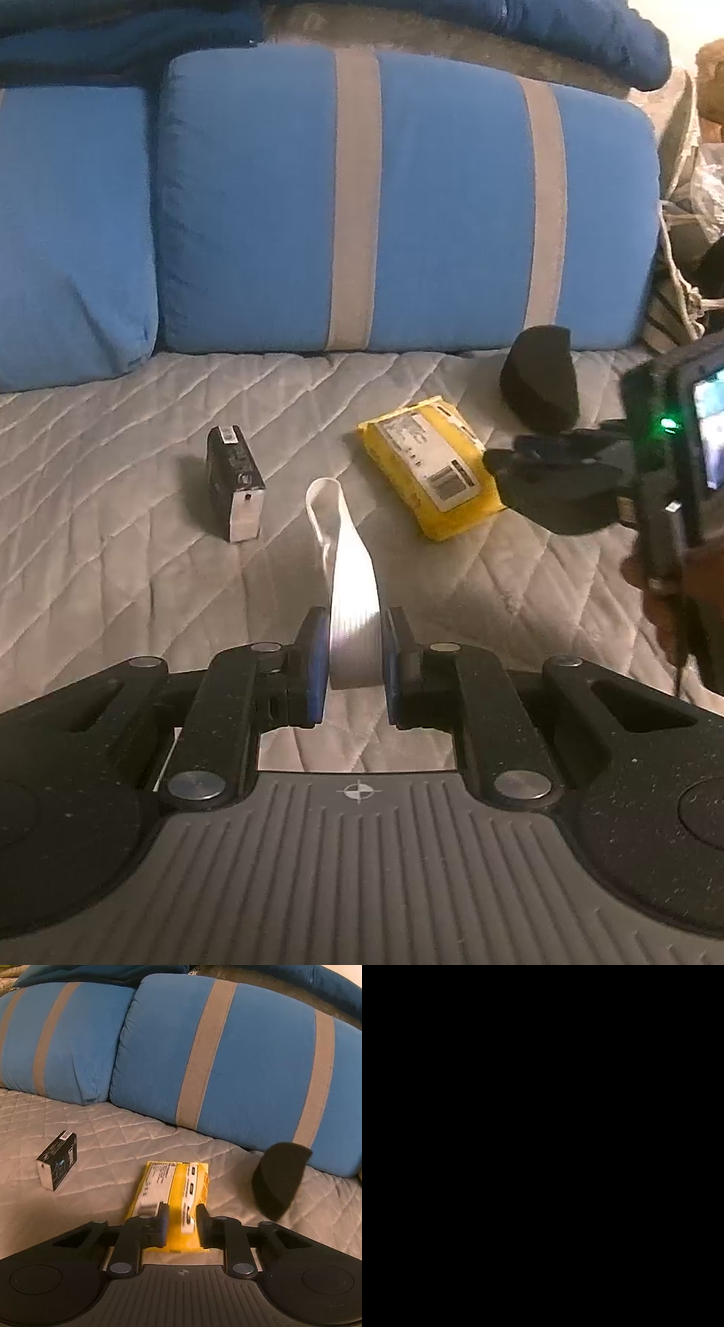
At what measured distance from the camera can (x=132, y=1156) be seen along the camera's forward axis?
32.2cm

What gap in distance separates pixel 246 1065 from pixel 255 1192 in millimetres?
210

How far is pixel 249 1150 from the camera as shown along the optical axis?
14.71 inches

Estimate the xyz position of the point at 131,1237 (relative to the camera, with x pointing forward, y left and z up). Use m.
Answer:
(0.075, 0.020, -0.036)

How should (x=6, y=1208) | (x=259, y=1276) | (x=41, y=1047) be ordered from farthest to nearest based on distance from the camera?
1. (x=41, y=1047)
2. (x=6, y=1208)
3. (x=259, y=1276)

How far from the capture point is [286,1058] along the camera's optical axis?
307 millimetres

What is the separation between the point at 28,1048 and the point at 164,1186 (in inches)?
19.84

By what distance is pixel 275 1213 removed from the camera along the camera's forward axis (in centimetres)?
23.2

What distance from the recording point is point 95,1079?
40.7 centimetres

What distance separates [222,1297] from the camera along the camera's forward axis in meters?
0.04

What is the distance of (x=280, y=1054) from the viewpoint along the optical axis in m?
0.31

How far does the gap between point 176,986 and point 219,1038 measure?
15.1 cm

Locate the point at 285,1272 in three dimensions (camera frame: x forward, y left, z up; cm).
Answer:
(4.9, -3.2, -3.8)

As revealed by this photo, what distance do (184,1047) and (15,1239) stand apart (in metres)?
0.38

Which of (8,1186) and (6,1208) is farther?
(8,1186)

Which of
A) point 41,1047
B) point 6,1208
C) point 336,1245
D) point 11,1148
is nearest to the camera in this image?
point 6,1208

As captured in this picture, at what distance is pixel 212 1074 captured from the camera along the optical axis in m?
0.34

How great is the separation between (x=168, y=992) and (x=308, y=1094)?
327 millimetres

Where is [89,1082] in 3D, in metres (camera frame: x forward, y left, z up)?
(0.403, 0.196, 0.139)

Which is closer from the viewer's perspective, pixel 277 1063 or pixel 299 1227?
pixel 299 1227

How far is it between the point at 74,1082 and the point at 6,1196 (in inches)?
11.38

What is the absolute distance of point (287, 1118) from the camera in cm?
33.3
